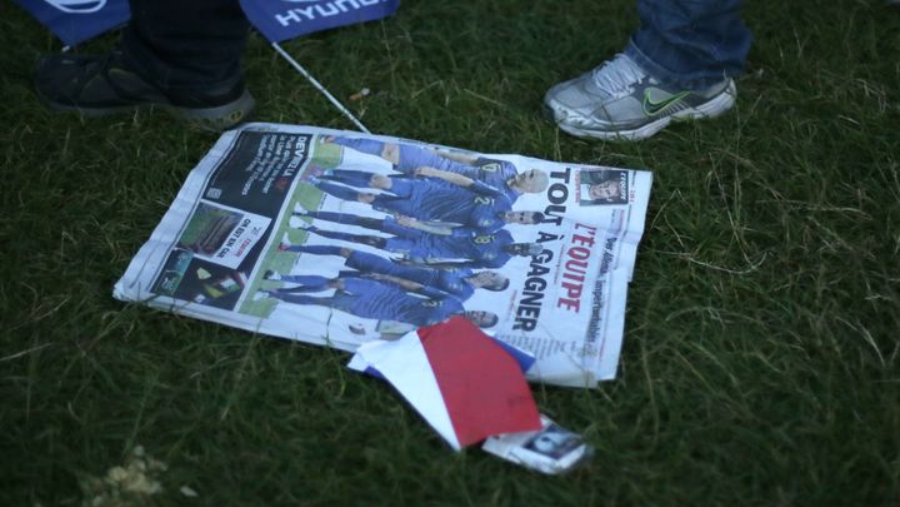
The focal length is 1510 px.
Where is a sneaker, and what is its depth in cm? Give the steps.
Pixel: (134, 93)
Endpoints: (34, 75), (251, 110)
Size in the image = sqrt((251 - 34)^2 + (110 - 75)^2) = 220 px
Real size ≈ 29.7 cm
Depth = focal length * real size / size in the image = 1510 * 29.7 / 220 = 203.8 cm
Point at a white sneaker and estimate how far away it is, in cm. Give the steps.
Pixel: (629, 103)
Endpoints: (544, 103), (734, 100)
Size in the image = sqrt((734 - 544)^2 + (103 - 100)^2) = 190 px
Real size ≈ 25.5 cm
Depth = focal length * real size / size in the image = 1510 * 25.5 / 190 = 202.7 cm
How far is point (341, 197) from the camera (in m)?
1.921
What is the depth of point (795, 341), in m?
1.723
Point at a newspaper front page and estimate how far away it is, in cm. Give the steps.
Pixel: (399, 247)
Endpoints: (159, 228), (631, 262)
Size in the image = sqrt((631 - 159)^2 + (262 - 228)^2) = 473 px
Real size ≈ 58.2 cm
Depth = focal length * real size / size in the image = 1510 * 58.2 / 473 = 185.8 cm
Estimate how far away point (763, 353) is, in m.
1.709
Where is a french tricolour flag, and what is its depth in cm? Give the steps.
Pixel: (458, 381)
Endpoints: (366, 343), (540, 422)
Size in the image = sqrt((540 - 366)^2 + (422 - 343)^2) = 191 px
Real size ≈ 21.0 cm
Depth = focal length * real size / size in the image = 1510 * 21.0 / 191 = 166.0 cm
